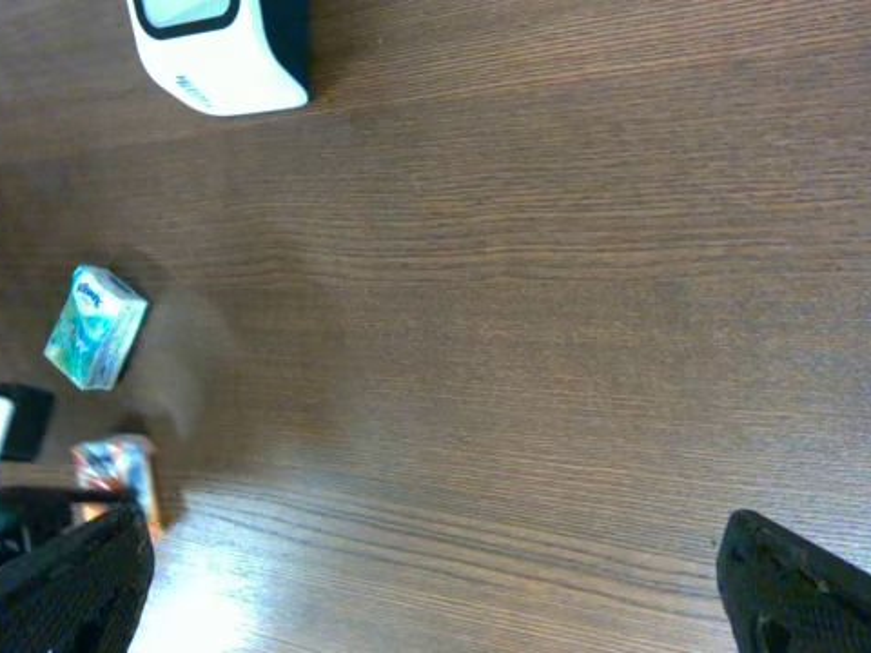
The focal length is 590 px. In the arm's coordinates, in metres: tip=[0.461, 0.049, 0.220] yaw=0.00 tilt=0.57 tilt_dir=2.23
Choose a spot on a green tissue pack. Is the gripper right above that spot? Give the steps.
Green tissue pack: at (88, 347)
Going straight down, the gripper lands at: (593, 398)
Error right in the image ≈ -0.337 m
Error up in the image ≈ 0.022 m
Image right, in the arm's axes = (cos(yaw), sin(yaw)) = (cos(0.00), sin(0.00)) = (1.000, 0.000)
Image up, in the arm's axes = (-sin(yaw), cos(yaw)) = (0.000, 1.000)
Move = error right × image right + error up × image up = -0.337 × (1.000, 0.000) + 0.022 × (0.000, 1.000) = (-0.337, 0.022) m
Target = tip + move = (0.461, 0.049) + (-0.337, 0.022) = (0.124, 0.071) m
Distance to move = √((-0.337)² + 0.022²) = 0.338 m
Lined up (within 0.02 m)? 0.338 ≥ 0.02, so no
